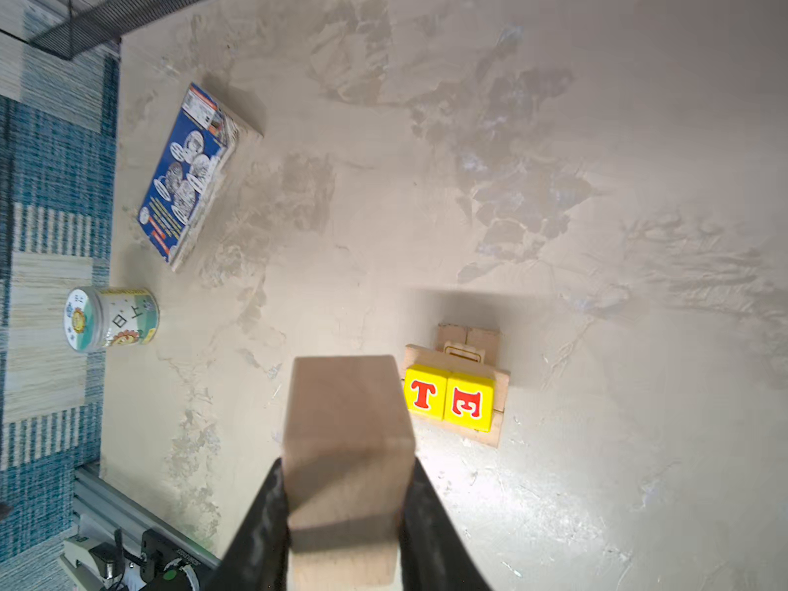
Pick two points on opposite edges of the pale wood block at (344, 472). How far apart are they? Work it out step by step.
Real size ≈ 2.9 cm
Edges: (284, 473), (411, 471)
Size in the image = sqrt((411 - 284)^2 + (473 - 471)^2) = 127 px
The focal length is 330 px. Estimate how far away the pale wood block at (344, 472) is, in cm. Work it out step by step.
Depth = focal length * real size / size in the image = 330 * 2.9 / 127 = 7.5 cm
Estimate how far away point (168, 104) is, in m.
0.488
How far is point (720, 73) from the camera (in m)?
0.220
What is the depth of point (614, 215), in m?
0.246
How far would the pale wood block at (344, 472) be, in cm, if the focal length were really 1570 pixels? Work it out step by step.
Depth = focal length * real size / size in the image = 1570 * 2.9 / 127 = 35.9 cm
